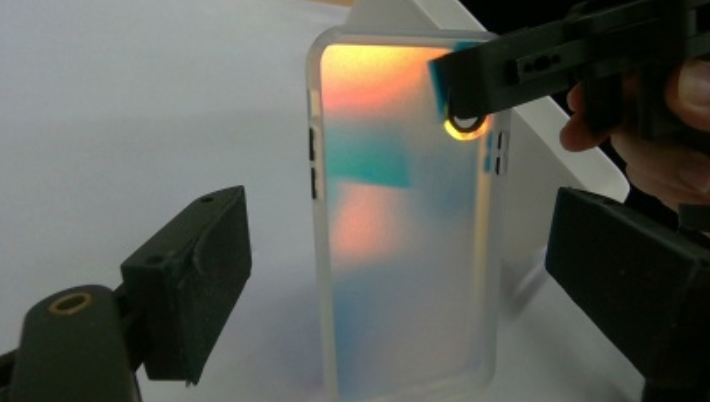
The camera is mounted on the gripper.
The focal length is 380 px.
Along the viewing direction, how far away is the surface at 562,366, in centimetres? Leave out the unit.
27.9

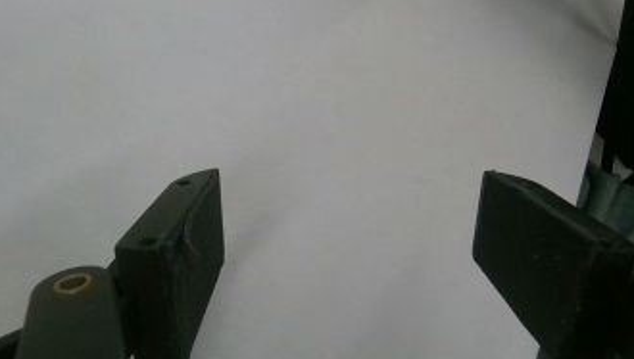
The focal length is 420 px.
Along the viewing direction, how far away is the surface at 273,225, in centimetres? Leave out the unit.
16.2

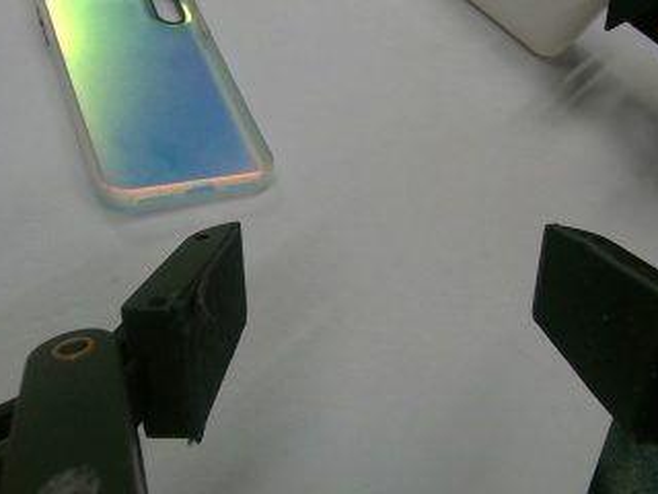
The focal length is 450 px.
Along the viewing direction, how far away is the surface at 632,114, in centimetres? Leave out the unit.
36.7

